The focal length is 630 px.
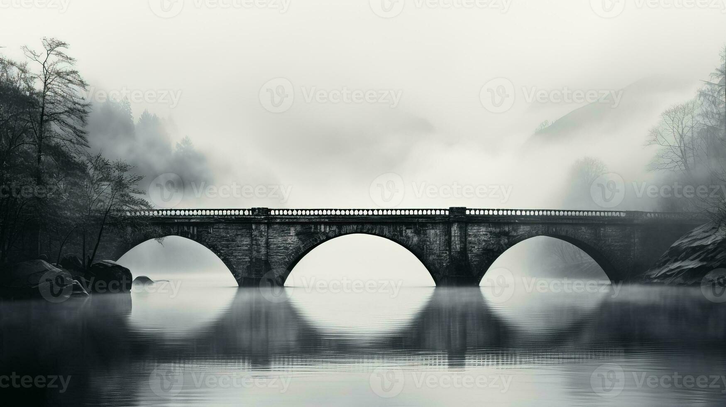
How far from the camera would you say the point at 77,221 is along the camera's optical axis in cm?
4341

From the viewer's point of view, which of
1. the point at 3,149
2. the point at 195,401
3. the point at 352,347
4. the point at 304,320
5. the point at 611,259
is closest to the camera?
the point at 195,401

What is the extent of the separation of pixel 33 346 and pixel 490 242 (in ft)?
131

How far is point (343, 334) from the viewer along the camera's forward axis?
803 inches

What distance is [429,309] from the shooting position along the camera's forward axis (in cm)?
3062

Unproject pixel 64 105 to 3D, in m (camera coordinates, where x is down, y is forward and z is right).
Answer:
(-6.37, 40.94, -19.39)

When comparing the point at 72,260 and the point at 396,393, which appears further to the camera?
the point at 72,260

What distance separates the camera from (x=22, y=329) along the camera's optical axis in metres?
21.8

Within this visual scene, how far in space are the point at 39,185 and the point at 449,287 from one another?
100ft

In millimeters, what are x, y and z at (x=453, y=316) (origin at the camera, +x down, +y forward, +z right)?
(4742, 26453, 3794)

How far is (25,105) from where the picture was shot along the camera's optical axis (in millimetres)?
38969

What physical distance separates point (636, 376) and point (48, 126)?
39.5 meters

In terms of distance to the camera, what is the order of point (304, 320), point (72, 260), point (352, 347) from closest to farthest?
point (352, 347), point (304, 320), point (72, 260)

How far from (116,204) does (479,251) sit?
28.5 meters

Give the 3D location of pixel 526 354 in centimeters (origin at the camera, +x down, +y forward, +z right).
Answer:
(386, 1616, 420)

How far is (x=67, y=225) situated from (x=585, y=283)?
49010 millimetres

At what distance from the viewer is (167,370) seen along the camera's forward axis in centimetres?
1386

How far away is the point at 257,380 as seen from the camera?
42.5 ft

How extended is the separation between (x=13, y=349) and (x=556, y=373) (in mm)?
13933

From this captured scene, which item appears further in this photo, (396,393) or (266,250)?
(266,250)

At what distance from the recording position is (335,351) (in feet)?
55.0

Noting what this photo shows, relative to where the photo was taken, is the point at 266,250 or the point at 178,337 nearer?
the point at 178,337

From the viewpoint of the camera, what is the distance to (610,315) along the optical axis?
27.1 metres
